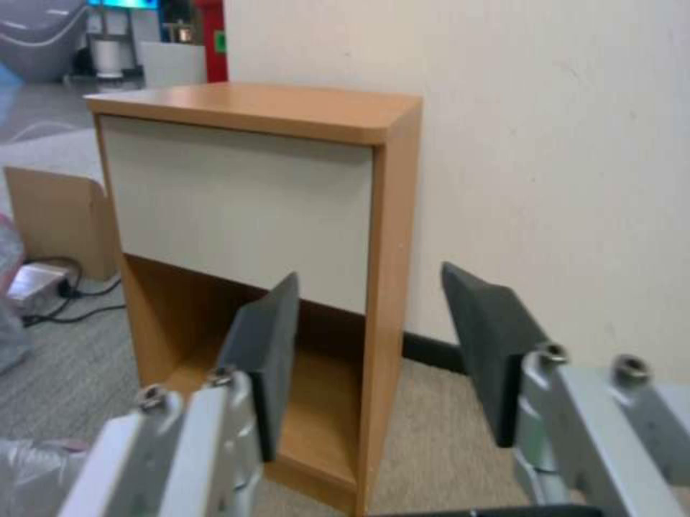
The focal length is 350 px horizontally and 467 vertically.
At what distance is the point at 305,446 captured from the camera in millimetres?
574

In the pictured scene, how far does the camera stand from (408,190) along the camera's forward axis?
0.592 meters

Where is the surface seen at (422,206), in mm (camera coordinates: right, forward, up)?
(156, 733, 80)

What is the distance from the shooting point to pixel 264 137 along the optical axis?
391 mm

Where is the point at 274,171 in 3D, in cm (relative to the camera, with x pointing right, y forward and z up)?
(-8.6, 40.4, 7.4)

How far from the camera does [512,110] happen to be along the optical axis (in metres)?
0.636

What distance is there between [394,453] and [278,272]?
1.217 feet

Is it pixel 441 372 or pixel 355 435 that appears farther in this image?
pixel 441 372

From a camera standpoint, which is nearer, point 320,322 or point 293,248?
point 293,248

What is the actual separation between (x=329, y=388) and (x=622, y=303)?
1.936ft

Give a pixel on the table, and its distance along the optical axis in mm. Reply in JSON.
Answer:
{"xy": [244, 207], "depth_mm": 433}

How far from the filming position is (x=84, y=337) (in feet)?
2.671

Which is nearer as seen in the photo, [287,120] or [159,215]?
[287,120]

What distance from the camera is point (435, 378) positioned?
797 millimetres

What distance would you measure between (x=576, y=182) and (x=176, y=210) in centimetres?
67.8

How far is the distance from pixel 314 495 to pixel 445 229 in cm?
45.8

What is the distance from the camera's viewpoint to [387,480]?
1.998 ft

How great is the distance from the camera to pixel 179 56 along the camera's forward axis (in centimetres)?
101.6
